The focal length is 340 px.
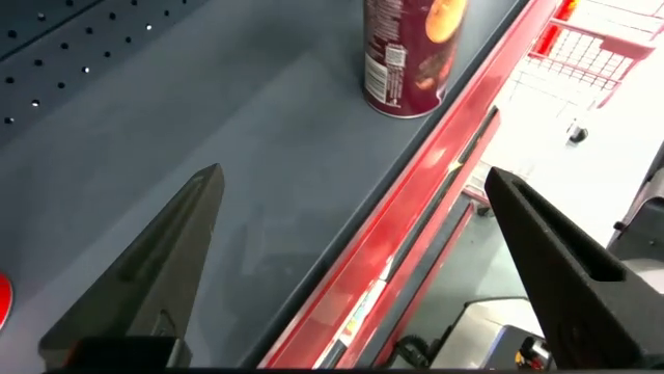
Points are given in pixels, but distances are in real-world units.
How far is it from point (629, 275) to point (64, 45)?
390mm

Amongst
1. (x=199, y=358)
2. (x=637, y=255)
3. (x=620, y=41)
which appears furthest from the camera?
(x=620, y=41)

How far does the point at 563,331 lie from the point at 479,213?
3.948 feet

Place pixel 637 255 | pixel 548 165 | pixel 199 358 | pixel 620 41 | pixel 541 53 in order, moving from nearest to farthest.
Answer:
pixel 199 358 → pixel 637 255 → pixel 620 41 → pixel 541 53 → pixel 548 165

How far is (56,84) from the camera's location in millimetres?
292

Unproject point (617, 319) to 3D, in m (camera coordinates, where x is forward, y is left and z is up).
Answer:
(0.069, -0.058, -0.026)

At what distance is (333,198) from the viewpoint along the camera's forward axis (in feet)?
0.739

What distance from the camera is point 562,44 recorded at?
688 millimetres

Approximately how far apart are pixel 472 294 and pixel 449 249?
17.3 cm

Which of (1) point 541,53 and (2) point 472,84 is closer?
(2) point 472,84

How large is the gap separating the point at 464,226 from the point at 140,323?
115.6cm

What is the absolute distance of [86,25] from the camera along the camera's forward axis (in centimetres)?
29.0

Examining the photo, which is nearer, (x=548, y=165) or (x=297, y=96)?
(x=297, y=96)

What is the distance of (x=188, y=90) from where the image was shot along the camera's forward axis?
0.976 ft

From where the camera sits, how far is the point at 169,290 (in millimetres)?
82

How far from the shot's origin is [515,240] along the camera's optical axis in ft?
0.354

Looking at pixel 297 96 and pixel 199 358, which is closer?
pixel 199 358

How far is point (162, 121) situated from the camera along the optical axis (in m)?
0.282

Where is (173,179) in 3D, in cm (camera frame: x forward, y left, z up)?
(25.0, 11.7, 1.1)

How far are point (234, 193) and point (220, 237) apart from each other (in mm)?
33

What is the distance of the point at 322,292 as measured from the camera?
19.7 cm

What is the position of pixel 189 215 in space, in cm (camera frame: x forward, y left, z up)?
(9.4, 4.0, -0.6)

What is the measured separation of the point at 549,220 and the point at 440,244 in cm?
104.4
